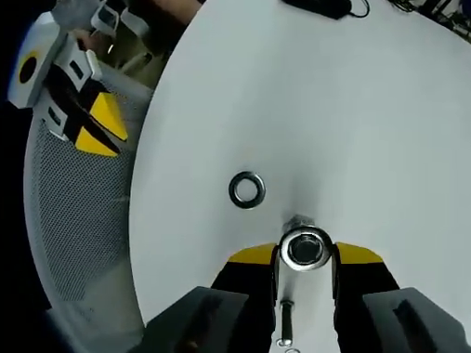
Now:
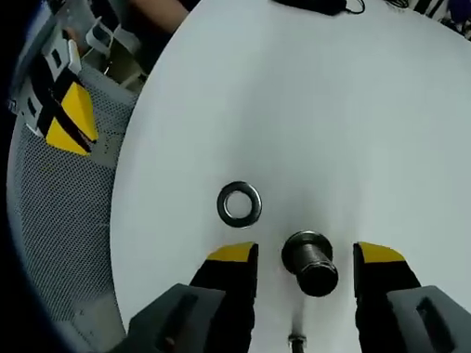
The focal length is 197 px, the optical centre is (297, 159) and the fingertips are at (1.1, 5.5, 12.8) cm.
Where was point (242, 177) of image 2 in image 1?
[249, 167]
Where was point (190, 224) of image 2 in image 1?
[205, 205]
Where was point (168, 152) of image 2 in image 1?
[184, 146]
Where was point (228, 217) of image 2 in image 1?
[238, 200]
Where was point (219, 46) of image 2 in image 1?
[229, 47]
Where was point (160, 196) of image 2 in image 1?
[177, 182]
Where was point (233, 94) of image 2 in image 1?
[242, 95]
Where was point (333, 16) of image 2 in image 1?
[337, 19]
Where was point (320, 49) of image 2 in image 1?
[322, 55]
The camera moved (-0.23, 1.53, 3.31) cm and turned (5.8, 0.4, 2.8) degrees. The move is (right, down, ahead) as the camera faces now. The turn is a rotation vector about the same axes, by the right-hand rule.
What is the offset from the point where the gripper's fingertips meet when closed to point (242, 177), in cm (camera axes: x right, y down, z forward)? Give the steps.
Match in image 1: (249, 167)
Lens distortion: small
Corrected for the turn = (249, 167) rotated by (-5.8, -0.4, -2.8) degrees = (248, 190)
Parallax in y = 190 - 177 = 13 px
Pixels from centre = 190 - 159 = 31 px
Depth = (focal length * move down - pixels from centre * move ahead) / parallax = (197 * 1.53 - 31 * 3.31) / 13 = (301.41 - 102.61) / 13 = 198.8 / 13 = 15.3 cm
Right of the camera ≈ -4.4 cm
Down from the camera ≈ 1.5 cm
From the fingertips = (right, down, depth) - fingertips = (-4.4, 1.5, 15.3) - (1.1, 5.5, 12.8) = (-5.5, -4.0, 2.5) cm
Between the fingers? no
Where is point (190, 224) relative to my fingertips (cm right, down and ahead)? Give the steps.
Match in image 1: (205, 205)
Lens distortion: too large to triangulate
Estimated depth ≈ 14.0 cm
Right of the camera ≈ -8.9 cm
Down from the camera ≈ 5.5 cm
From the fingertips = (right, down, depth) - fingertips = (-8.9, 5.5, 14.0) - (1.1, 5.5, 12.8) = (-10.0, 0.0, 1.2) cm
Between the fingers? no
